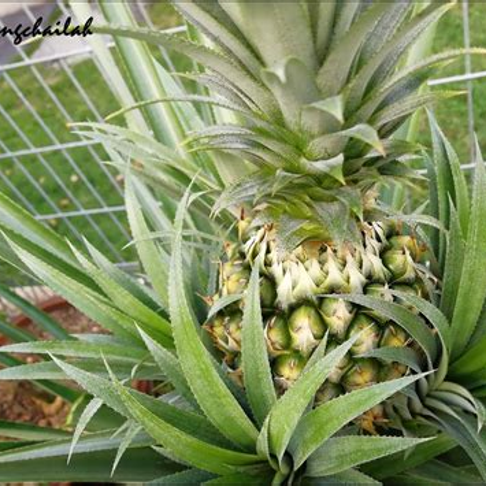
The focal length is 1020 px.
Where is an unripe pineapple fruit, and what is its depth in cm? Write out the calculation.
Location: (319, 304)
Edge pixels: (204, 326), (426, 296)
Apparent size = sqrt((426 - 204)^2 + (326 - 296)^2) = 224 px
Actual size: about 11.0 cm
Depth = focal length * actual size / apparent size = 1020 * 11.0 / 224 = 50.1 cm
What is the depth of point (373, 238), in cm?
50.5
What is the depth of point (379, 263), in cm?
50.0
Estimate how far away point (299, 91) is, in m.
0.437
